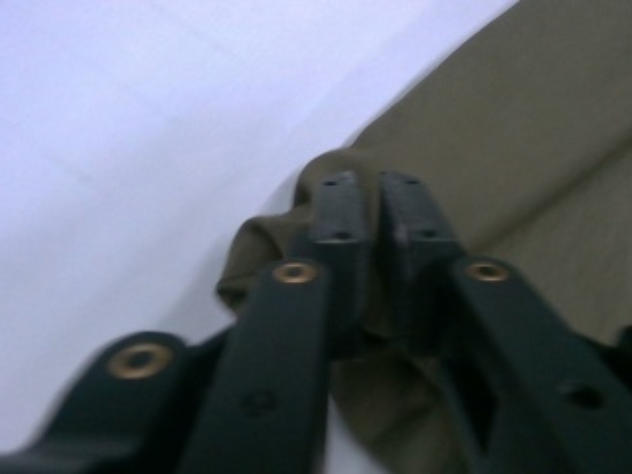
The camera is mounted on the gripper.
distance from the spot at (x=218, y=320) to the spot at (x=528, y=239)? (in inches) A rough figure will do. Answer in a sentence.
The spot at (x=528, y=239) lies at a distance from the spot at (x=218, y=320) of about 4 in.
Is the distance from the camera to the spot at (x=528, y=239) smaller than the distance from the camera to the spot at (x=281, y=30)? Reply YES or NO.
YES
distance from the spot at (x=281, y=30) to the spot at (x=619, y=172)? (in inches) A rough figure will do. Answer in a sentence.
The vector from the spot at (x=281, y=30) to the spot at (x=619, y=172) has a length of 5 in.
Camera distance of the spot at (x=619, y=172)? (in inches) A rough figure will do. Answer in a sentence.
The range from the camera to the spot at (x=619, y=172) is 5 in.
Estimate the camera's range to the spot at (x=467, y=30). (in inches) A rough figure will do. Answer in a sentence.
The spot at (x=467, y=30) lies at roughly 7 in from the camera.
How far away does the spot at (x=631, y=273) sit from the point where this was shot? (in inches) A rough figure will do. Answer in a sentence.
From where the picture was taken, the spot at (x=631, y=273) is about 5 in away.
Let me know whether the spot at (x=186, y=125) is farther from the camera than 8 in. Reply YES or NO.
NO
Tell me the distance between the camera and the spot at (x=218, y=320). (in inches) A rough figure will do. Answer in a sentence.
The spot at (x=218, y=320) is at a depth of 5 in.
